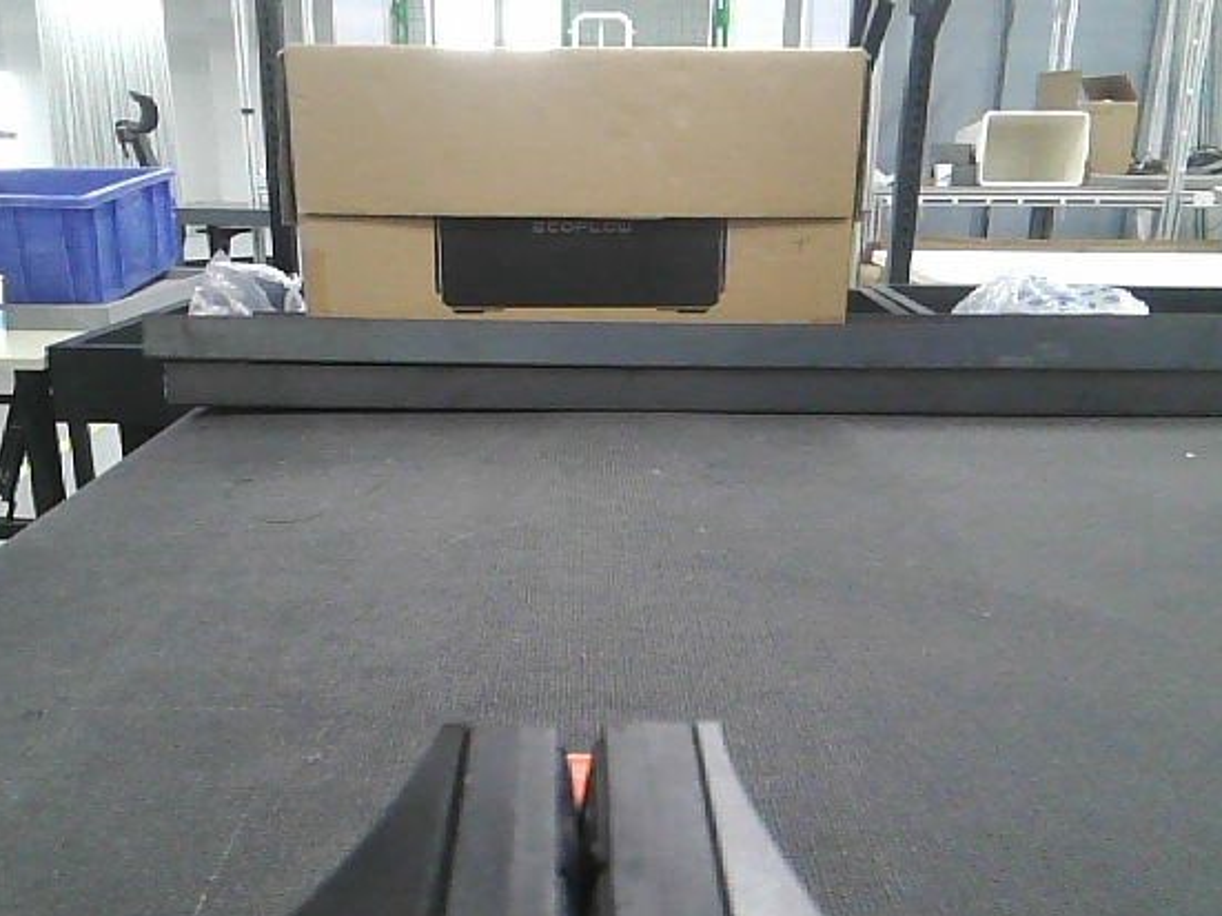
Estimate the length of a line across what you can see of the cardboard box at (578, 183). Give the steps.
True size ≈ 45.6 cm
Endpoints: (295, 182), (854, 185)
Size in the image = √((854 - 295)² + (185 - 182)²) = 559 px
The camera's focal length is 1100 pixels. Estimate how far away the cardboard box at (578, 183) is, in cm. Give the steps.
Distance from the camera = focal length × true size / size in the image = 1100 × 45.6 / 559 = 89.7 cm
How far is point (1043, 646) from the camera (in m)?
0.522
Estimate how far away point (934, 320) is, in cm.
93.6
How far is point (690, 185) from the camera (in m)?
0.885
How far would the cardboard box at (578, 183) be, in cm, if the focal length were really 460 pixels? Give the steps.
Distance from the camera = focal length × true size / size in the image = 460 × 45.6 / 559 = 37.5 cm
